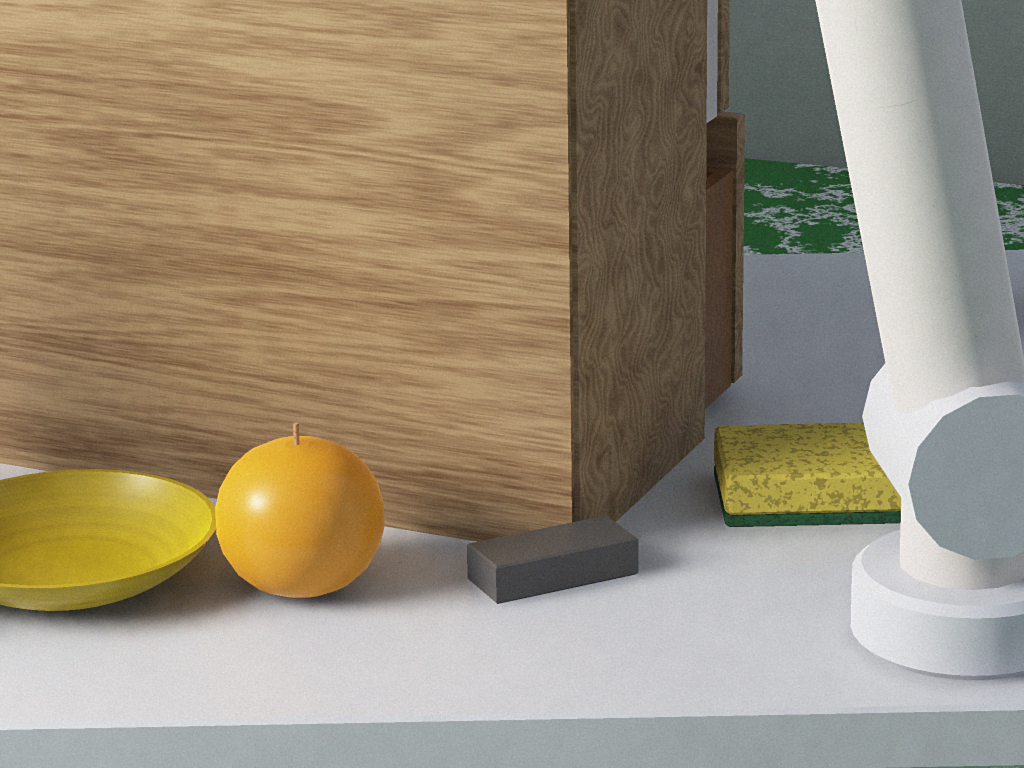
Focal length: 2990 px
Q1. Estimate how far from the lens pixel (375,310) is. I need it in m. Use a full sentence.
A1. Relative to the camera, pixel (375,310) sits at a depth of 1.42 m.

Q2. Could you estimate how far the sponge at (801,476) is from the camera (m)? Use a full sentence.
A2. From the lens, the sponge at (801,476) is about 1.44 m away.

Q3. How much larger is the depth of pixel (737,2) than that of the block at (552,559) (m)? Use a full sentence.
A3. Behind the block at (552,559), at a greater camera distance, sits pixel (737,2), by 3.15 m.

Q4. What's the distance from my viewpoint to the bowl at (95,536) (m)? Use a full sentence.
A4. The bowl at (95,536) appears at a camera distance of 1.44 m.

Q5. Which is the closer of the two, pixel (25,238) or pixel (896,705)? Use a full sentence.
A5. Of pixel (25,238) and pixel (896,705), the lower depth value goes to pixel (896,705).

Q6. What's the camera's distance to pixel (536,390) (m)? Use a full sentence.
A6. The scene depth at pixel (536,390) is 1.40 m.

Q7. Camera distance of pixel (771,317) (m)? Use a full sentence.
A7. The camera is separated from pixel (771,317) by 1.74 m.

